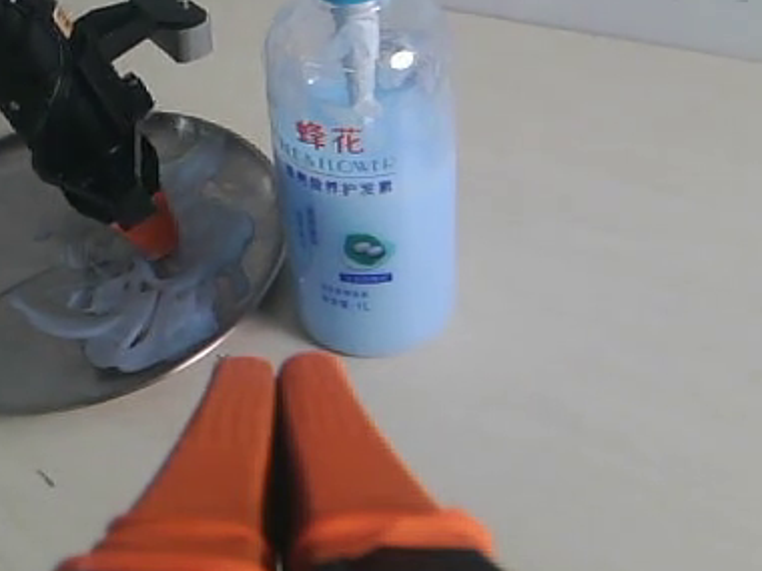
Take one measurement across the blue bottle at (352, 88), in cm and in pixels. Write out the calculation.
Real size ≈ 8.0 cm
Edges: (270, 98), (447, 77)
Size in pixels = √((447 - 270)² + (98 - 77)²) = 178 px
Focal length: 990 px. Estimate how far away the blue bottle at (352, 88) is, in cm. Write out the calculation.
Distance = focal length · real size / size in pixels = 990 · 8.0 / 178 = 44.5 cm
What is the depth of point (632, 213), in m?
0.574
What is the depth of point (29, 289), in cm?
58.4
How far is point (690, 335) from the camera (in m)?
0.500
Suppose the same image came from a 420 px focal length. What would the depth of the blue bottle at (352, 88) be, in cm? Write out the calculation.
Distance = focal length · real size / size in pixels = 420 · 8.0 / 178 = 18.9 cm
